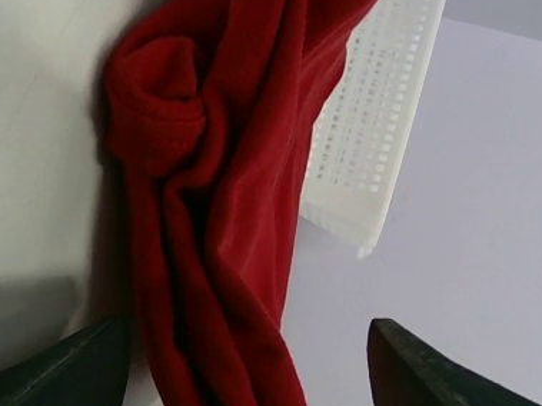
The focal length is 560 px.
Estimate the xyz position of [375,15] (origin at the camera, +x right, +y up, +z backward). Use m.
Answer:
(0.104, 0.186, -0.579)

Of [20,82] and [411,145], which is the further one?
[411,145]

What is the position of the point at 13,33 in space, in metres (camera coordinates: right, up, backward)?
(-0.044, 0.029, -0.098)

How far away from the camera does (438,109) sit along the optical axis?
838 millimetres

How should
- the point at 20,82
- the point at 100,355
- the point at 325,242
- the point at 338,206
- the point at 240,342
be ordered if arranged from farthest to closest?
1. the point at 325,242
2. the point at 338,206
3. the point at 240,342
4. the point at 100,355
5. the point at 20,82

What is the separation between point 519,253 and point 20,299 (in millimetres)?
797

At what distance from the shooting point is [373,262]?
0.819 metres

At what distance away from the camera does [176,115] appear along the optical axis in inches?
5.30

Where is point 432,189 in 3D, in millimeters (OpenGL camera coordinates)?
(236, 19, -824)

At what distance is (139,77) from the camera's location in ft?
0.432

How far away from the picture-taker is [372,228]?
0.538 meters

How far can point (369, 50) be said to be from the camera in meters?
0.572

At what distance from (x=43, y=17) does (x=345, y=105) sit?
18.99 inches

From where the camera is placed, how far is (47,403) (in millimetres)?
92

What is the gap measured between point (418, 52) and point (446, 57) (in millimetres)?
328

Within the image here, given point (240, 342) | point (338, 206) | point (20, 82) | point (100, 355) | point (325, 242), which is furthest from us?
point (325, 242)

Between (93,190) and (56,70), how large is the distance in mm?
38

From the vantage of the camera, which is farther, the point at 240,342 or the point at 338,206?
the point at 338,206

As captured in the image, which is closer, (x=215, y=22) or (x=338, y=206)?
(x=215, y=22)

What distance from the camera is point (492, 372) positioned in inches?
30.72

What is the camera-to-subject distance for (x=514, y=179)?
81.4 cm

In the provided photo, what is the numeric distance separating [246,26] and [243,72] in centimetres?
1.1

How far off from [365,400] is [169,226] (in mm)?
726
